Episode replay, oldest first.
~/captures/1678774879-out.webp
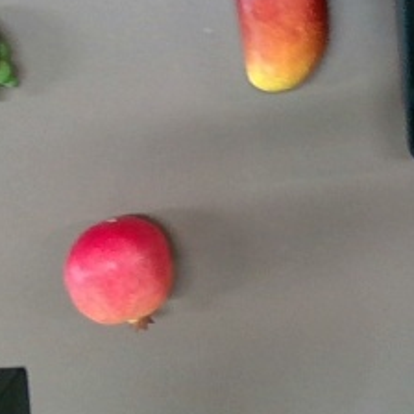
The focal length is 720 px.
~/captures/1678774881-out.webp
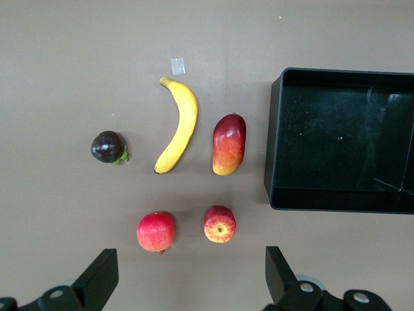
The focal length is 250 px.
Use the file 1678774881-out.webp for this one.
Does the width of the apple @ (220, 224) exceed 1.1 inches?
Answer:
Yes.
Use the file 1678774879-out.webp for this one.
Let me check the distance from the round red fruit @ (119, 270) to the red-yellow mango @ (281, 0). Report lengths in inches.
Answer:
8.8
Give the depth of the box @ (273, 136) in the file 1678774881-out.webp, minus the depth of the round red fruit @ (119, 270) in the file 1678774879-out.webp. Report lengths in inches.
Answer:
-2.8
